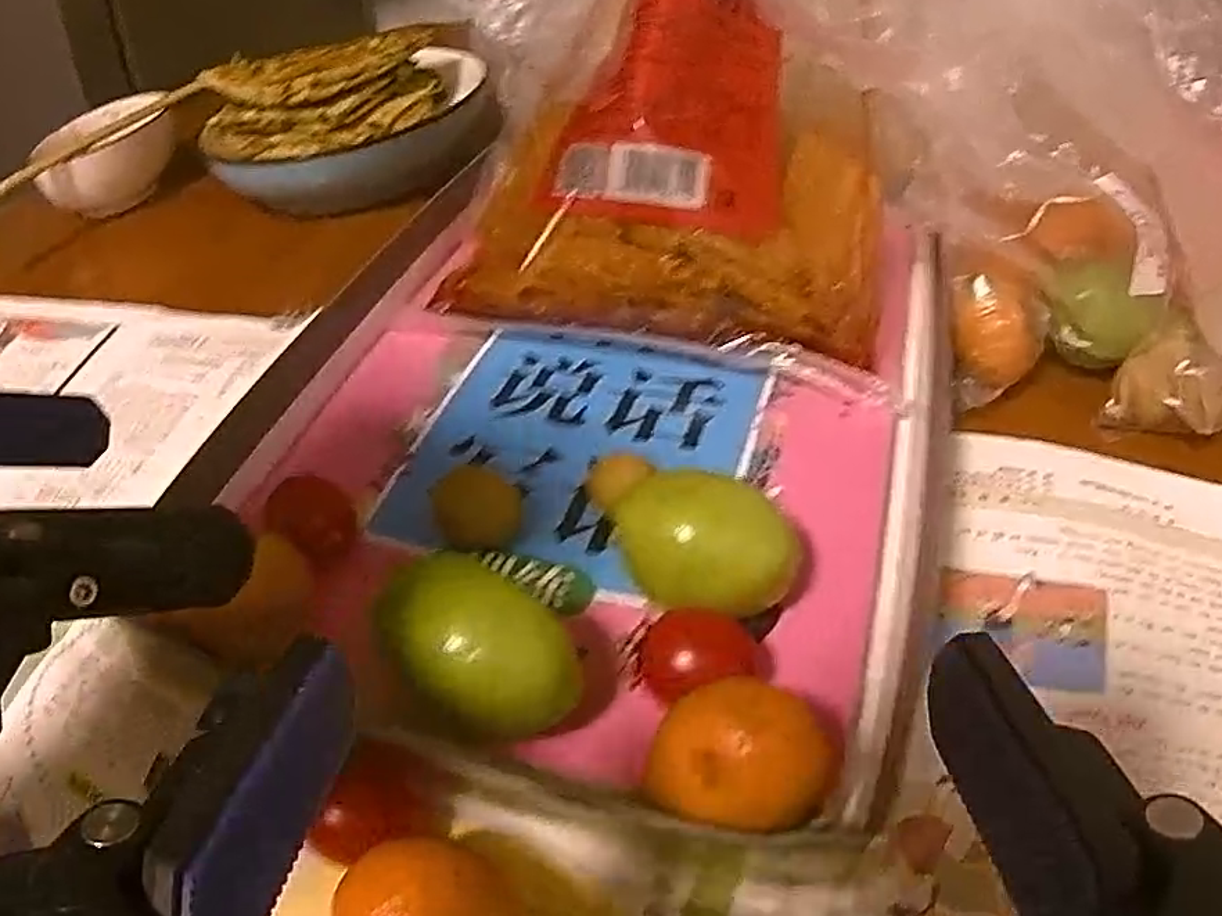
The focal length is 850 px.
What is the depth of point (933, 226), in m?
0.320
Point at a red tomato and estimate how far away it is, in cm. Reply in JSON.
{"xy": [692, 647], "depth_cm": 20.2}
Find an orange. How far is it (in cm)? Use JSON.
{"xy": [744, 754], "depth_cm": 16.7}
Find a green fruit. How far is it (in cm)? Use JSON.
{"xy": [698, 542], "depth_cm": 21.9}
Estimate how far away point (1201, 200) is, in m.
0.236
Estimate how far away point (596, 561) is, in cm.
25.3
